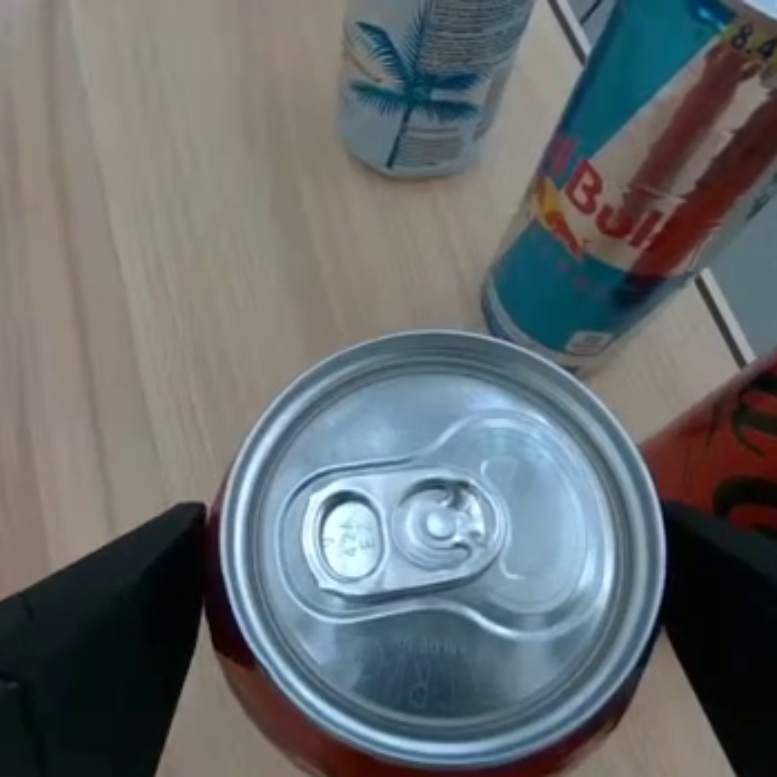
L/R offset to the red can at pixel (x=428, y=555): left: 3 mm
